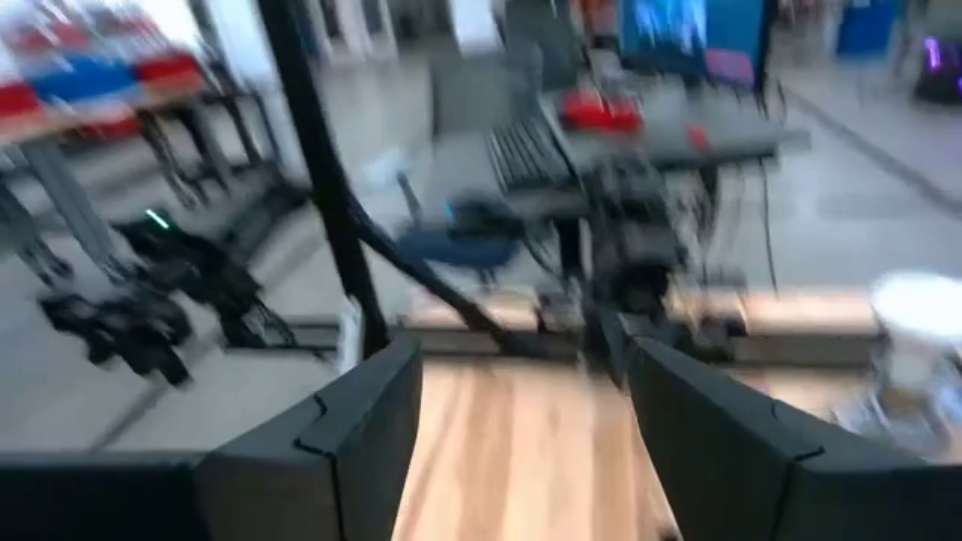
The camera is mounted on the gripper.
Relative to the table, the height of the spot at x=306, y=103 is 37.4 cm.
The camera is 48.4 cm above the table.
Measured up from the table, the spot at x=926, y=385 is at 8.1 cm.
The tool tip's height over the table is 40.9 cm.
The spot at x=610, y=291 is 21.2 cm above the table.
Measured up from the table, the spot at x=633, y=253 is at 24.7 cm.
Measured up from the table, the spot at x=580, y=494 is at 0.0 cm.
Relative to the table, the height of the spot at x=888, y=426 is 3.5 cm.
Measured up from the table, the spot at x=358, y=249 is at 17.9 cm.
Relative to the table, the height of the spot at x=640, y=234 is 25.5 cm.
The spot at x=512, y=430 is 0.0 cm above the table.
